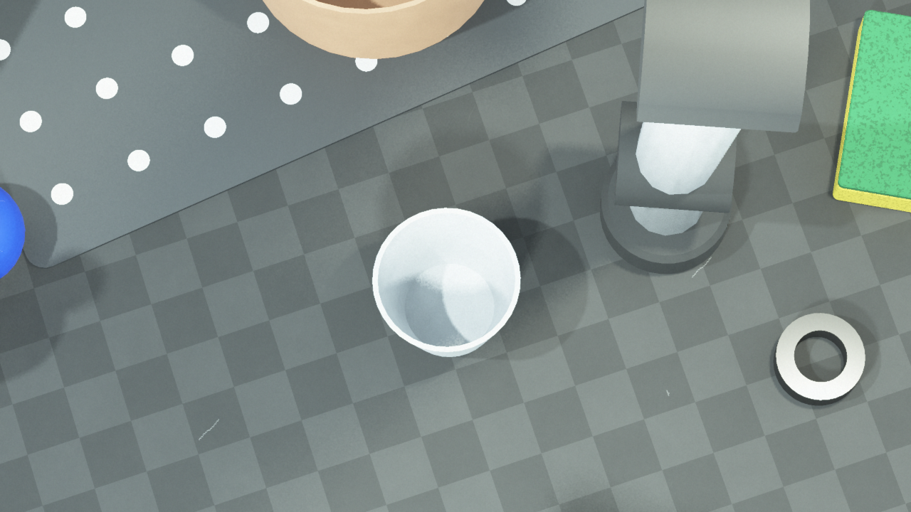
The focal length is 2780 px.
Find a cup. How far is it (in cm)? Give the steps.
Position in the image: (446, 281)
Opposite edges: (395, 331), (498, 228)
Span in pixels = sqrt((498 - 395)^2 + (331 - 228)^2) = 146 px
Real span ≈ 8.6 cm
Depth = focal length * real span / span in pixels = 2780 * 8.6 / 146 = 163.8 cm
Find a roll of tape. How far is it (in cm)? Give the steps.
Position in the image: (830, 332)
Opposite edges: (798, 400), (839, 318)
Span in pixels = sqrt((839 - 798)^2 + (400 - 318)^2) = 92 px
Real span ≈ 5.6 cm
Depth = focal length * real span / span in pixels = 2780 * 5.6 / 92 = 169.2 cm
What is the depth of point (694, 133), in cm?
124.1
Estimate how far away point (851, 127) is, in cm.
168.8
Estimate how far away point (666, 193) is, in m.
1.57
